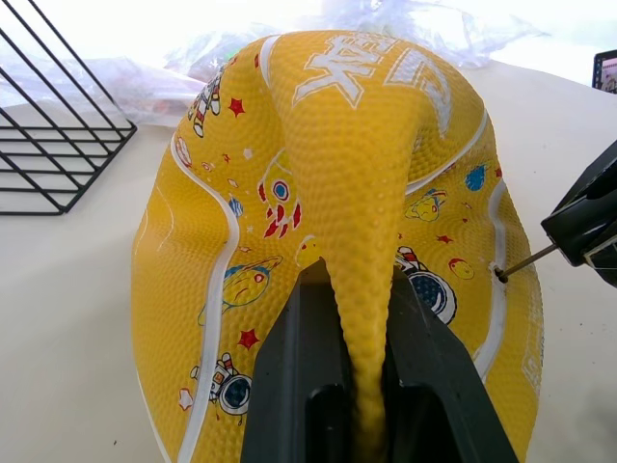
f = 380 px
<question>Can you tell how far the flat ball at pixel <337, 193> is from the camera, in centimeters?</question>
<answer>It's 6.5 centimeters away.</answer>
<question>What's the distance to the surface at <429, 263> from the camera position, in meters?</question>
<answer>0.117 meters.</answer>
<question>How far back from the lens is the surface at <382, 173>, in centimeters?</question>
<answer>I'd estimate 6.4 centimeters.</answer>
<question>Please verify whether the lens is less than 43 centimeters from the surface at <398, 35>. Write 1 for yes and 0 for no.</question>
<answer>0</answer>
